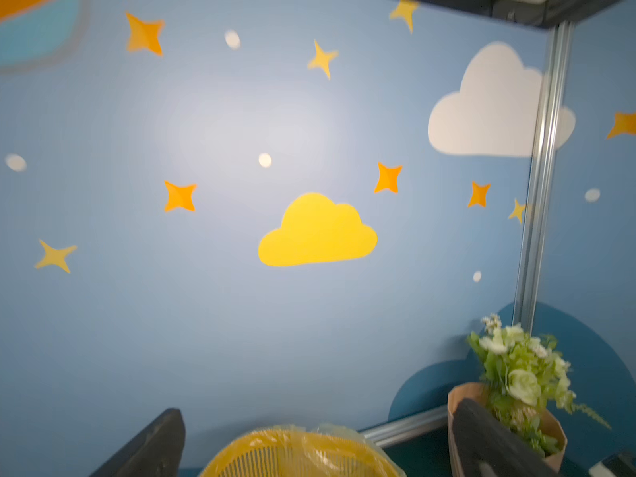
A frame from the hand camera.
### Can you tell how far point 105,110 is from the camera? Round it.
about 38 cm

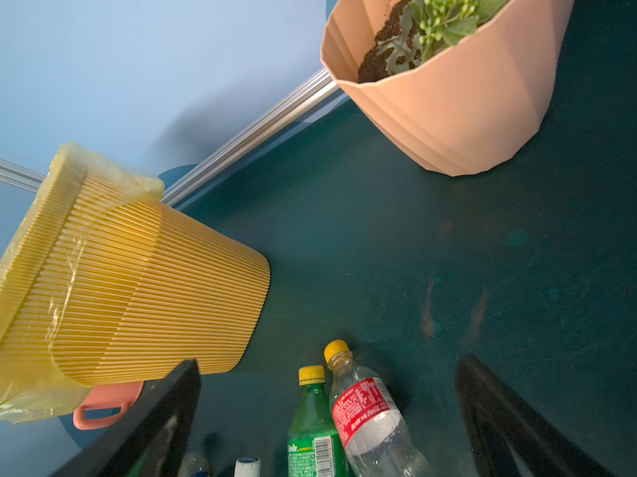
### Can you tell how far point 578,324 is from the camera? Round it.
about 22 cm

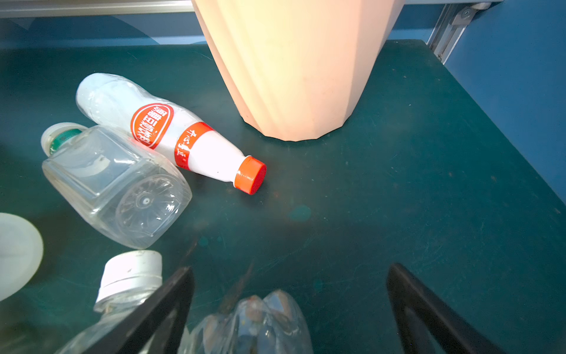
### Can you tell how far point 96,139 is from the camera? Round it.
about 16 cm

